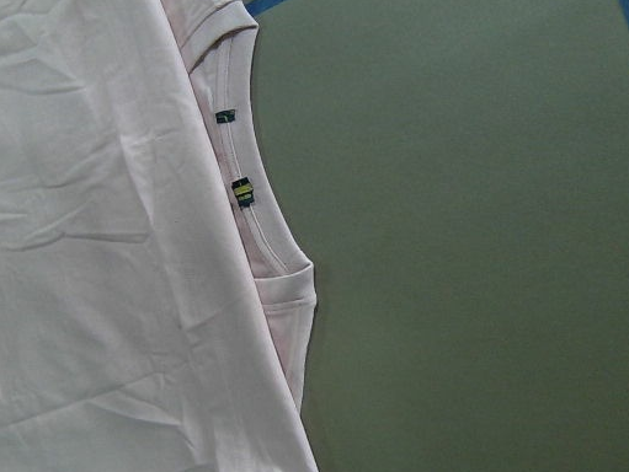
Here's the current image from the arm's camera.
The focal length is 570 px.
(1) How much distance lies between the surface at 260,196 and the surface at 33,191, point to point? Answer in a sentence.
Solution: As the crow flies, the surface at 260,196 to the surface at 33,191 is 18 cm.
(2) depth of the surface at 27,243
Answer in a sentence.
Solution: The image puts the surface at 27,243 at a depth of 42 cm.
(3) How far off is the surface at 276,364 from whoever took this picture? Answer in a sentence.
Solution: The distance between the lens and the surface at 276,364 is 35 cm.
